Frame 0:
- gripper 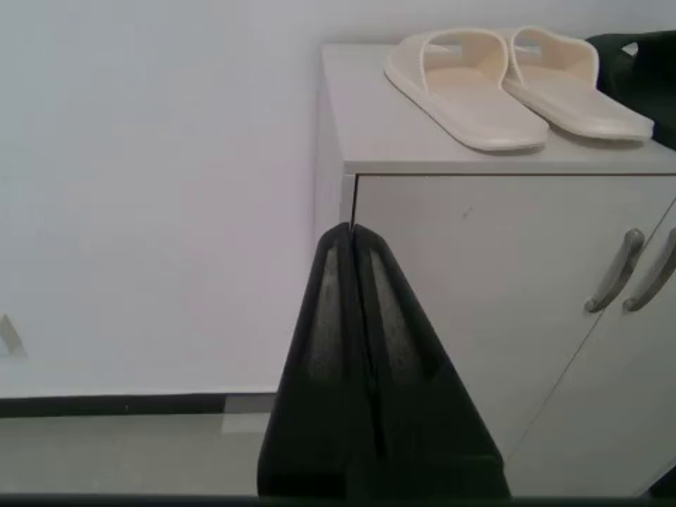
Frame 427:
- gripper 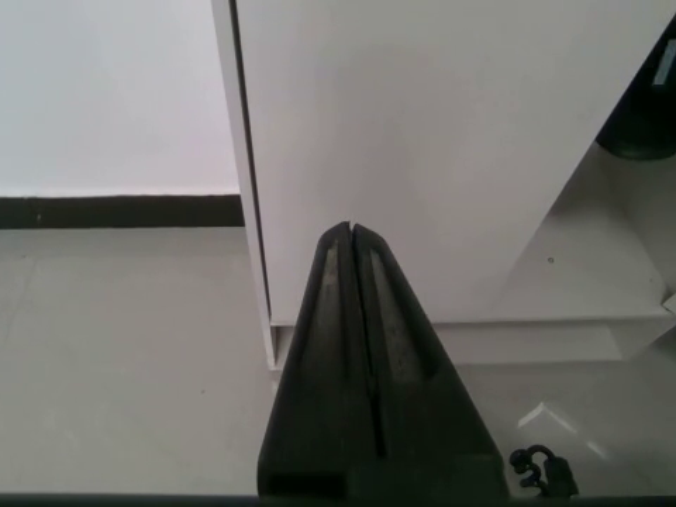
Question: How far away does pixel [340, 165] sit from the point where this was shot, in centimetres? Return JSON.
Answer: {"value_cm": 31.0}

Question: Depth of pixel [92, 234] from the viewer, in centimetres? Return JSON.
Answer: {"value_cm": 66.7}

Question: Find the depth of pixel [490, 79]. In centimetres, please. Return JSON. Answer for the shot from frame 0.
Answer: {"value_cm": 37.7}

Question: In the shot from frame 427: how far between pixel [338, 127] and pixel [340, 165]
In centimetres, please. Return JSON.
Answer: {"value_cm": 3.1}

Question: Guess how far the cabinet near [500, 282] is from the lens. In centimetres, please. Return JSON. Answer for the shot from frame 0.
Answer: {"value_cm": 37.2}

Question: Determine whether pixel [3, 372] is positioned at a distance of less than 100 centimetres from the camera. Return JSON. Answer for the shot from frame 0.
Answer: {"value": true}

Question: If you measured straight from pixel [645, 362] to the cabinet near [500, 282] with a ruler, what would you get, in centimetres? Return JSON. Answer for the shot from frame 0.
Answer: {"value_cm": 22.5}

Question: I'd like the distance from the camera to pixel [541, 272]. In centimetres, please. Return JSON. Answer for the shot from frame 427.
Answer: {"value_cm": 53.1}

